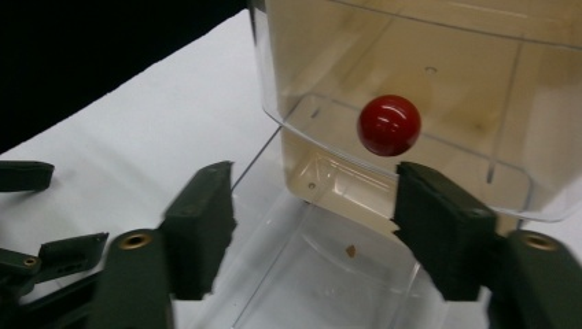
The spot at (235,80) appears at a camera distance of 33.0 centimetres.
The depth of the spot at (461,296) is 7.3 centimetres.
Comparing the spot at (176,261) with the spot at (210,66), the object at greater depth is the spot at (210,66).
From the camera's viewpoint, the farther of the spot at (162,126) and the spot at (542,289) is the spot at (162,126).
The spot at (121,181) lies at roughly 24.8 centimetres from the camera.
